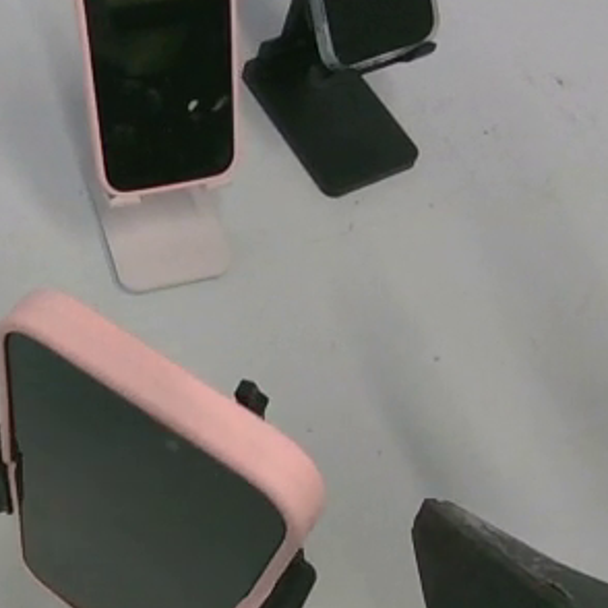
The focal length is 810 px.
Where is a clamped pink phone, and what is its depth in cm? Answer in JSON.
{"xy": [141, 513], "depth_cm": 18.7}
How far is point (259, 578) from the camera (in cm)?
17.6
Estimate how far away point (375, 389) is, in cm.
44.6
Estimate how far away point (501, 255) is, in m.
0.490
